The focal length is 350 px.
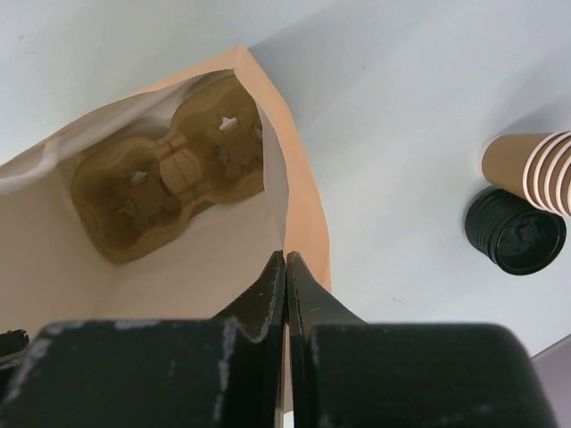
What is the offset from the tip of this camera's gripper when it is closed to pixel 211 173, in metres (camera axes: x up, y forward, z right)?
(0.062, 0.219, -0.082)

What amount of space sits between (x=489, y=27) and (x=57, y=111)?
1.583 feet

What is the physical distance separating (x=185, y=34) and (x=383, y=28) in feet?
0.694

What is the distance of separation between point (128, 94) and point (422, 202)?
14.51 inches

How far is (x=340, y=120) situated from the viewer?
403mm

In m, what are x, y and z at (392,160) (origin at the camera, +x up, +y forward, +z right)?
(0.070, 0.430, 0.127)

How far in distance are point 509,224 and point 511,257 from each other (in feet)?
0.161

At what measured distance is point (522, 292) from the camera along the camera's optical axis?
21.26 inches

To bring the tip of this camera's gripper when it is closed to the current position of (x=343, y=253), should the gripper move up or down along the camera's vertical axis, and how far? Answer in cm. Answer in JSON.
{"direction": "down", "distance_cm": 3.2}

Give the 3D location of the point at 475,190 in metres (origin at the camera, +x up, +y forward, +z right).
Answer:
(0.035, 0.466, 0.249)

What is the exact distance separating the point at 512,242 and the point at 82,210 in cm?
49.8

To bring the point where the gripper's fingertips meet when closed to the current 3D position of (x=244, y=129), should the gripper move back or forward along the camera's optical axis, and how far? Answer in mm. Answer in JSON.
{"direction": "forward", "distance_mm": 215}

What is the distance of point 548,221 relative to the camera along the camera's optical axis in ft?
1.376

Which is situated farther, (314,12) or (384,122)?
(384,122)

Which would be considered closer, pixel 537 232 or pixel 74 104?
pixel 74 104

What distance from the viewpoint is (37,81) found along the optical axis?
0.336 m

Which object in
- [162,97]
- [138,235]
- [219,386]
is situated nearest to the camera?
[219,386]

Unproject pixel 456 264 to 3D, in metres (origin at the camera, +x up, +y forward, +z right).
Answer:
(-0.069, 0.498, 0.240)

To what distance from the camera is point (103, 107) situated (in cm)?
34.4

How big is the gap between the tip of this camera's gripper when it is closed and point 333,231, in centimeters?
30.1

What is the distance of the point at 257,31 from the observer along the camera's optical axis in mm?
358

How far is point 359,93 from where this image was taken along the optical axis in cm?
39.7

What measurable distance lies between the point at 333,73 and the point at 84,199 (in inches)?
11.49

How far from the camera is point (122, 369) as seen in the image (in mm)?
31

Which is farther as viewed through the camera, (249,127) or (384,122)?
(384,122)

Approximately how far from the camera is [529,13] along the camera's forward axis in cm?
40.5

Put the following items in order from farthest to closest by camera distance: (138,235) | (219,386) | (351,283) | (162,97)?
(351,283), (138,235), (162,97), (219,386)
